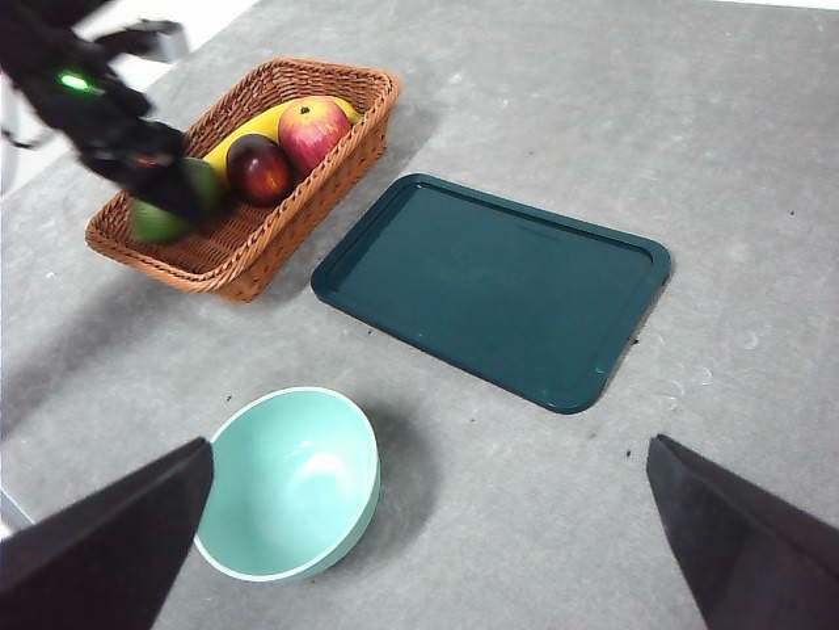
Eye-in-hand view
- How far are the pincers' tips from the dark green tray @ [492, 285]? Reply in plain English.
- The gap is 0.358 metres.
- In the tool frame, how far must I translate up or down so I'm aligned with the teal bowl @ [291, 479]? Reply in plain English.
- The gripper's vertical error to the teal bowl @ [291, 479], expressed in its own frame, is 0.181 metres down.
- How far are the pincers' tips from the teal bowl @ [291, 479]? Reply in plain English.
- The gap is 0.310 metres.
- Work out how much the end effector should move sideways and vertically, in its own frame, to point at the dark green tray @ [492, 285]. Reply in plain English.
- Go 0.050 metres to the right and 0.079 metres down.
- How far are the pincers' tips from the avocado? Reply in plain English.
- The gap is 0.444 metres.
